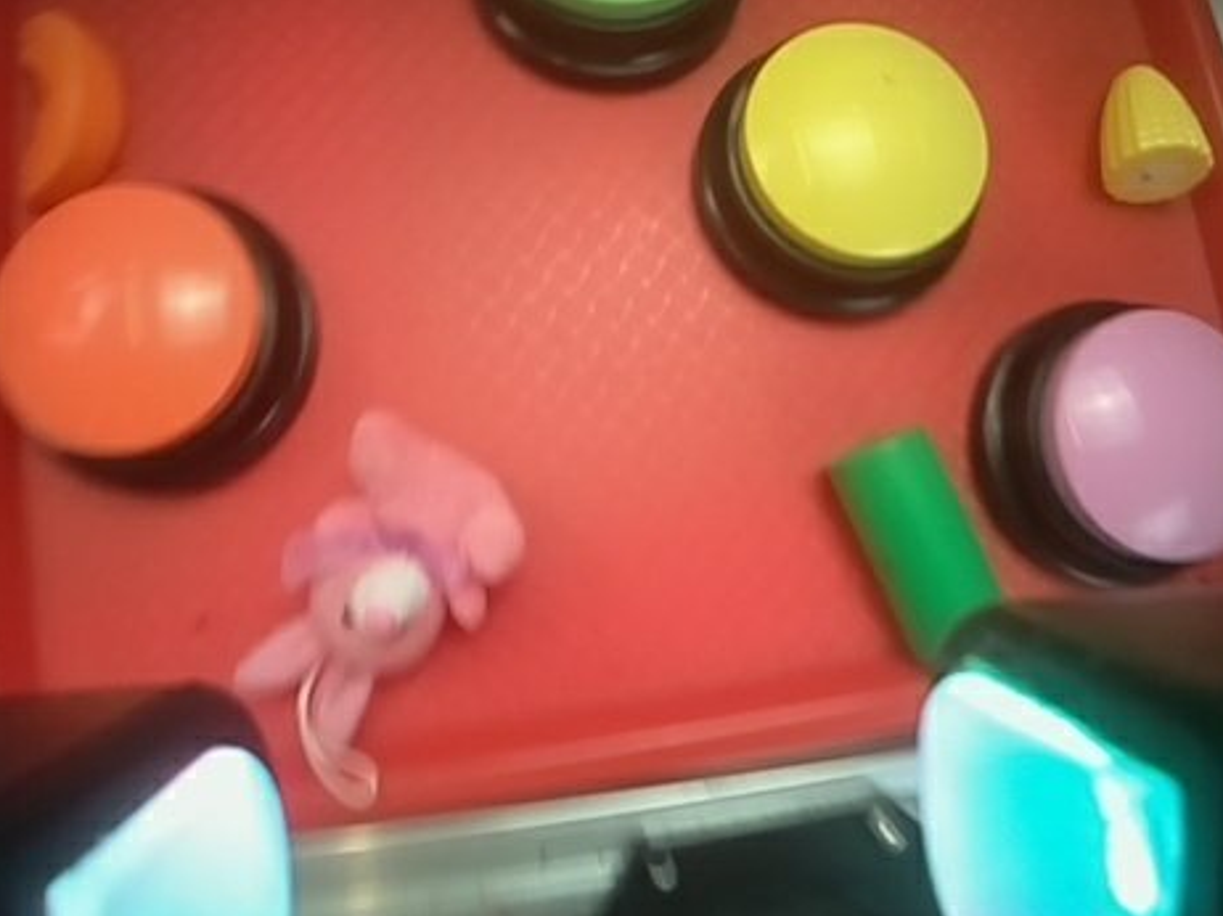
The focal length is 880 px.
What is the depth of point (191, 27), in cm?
27.2
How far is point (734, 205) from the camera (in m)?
0.256
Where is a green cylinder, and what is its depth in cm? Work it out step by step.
Position in the image: (893, 485)
Opposite edges: (875, 566), (968, 522)
Span in pixels = √((968 - 875)² + (566 - 522)²) = 103 px
Physical span ≈ 2.9 cm
Distance from the camera = focal length · physical span / span in pixels = 880 · 2.9 / 103 = 24.8 cm
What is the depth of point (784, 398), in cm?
26.8
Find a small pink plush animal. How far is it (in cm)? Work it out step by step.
Position in the image: (393, 557)
Opposite edges: (297, 721), (460, 457)
Span in pixels = √((460 - 297)² + (721 - 457)²) = 310 px
Physical span ≈ 8.4 cm
Distance from the camera = focal length · physical span / span in pixels = 880 · 8.4 / 310 = 23.8 cm
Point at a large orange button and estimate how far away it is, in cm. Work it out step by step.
Position in the image: (128, 305)
Opposite edges: (125, 186), (125, 456)
Span in pixels = 456 - 186 = 270 px
Physical span ≈ 7.1 cm
Distance from the camera = focal length · physical span / span in pixels = 880 · 7.1 / 270 = 23.1 cm
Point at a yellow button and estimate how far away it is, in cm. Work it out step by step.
Position in the image: (864, 128)
Opposite edges: (739, 145), (986, 145)
Span in pixels = 986 - 739 = 247 px
Physical span ≈ 7.3 cm
Distance from the camera = focal length · physical span / span in pixels = 880 · 7.3 / 247 = 26.0 cm
